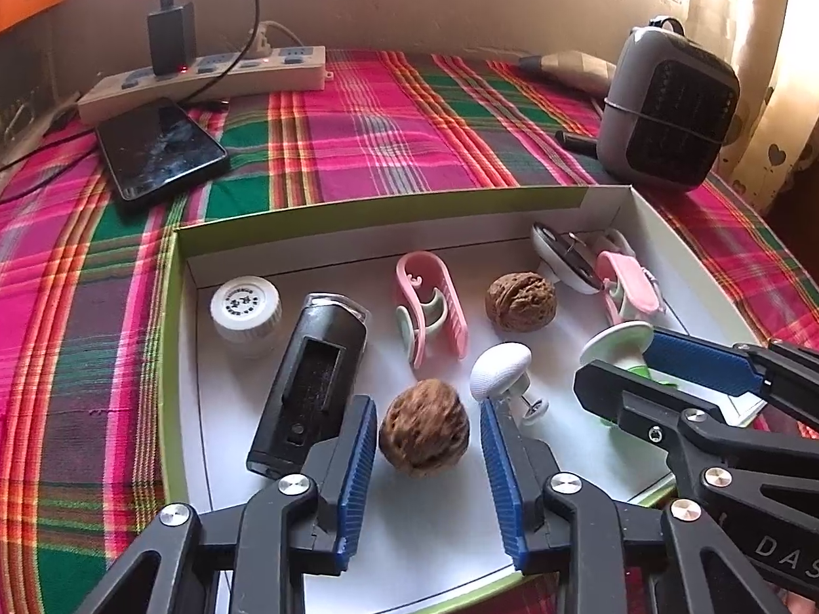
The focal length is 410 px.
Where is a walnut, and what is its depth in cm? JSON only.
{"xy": [425, 426], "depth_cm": 10.7}
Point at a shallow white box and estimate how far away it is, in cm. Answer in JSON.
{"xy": [400, 214], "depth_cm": 17.3}
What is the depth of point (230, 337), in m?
0.13
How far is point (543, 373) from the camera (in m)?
0.16
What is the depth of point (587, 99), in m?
0.43
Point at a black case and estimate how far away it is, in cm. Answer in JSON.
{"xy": [312, 378], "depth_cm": 12.0}
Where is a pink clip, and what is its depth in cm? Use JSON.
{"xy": [431, 309], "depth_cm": 15.7}
